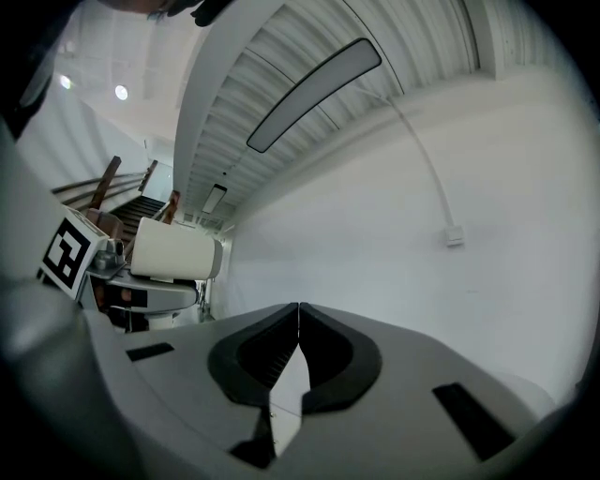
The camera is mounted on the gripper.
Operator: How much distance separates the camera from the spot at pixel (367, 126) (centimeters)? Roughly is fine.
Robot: 90 cm.
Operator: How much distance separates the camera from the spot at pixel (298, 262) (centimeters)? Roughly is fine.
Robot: 114 cm.
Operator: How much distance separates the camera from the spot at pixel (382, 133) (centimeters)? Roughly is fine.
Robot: 79 cm.
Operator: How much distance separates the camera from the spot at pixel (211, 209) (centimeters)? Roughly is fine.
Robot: 244 cm.
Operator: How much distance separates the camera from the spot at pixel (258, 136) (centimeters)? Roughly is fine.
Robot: 94 cm.
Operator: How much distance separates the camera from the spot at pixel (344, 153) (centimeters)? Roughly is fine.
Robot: 103 cm.
